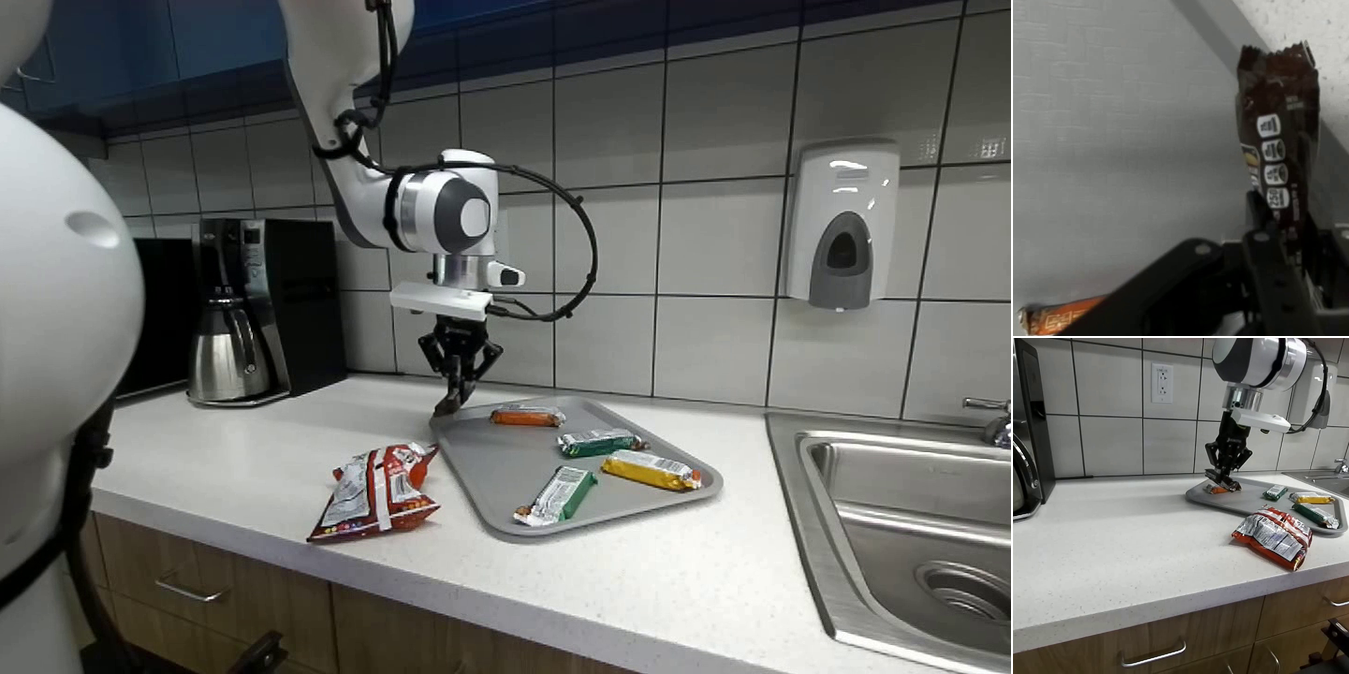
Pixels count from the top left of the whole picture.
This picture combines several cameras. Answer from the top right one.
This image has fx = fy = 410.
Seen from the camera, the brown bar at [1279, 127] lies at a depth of 13.3 cm.
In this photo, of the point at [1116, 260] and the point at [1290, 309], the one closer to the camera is the point at [1290, 309].
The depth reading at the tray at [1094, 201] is 23.2 cm.
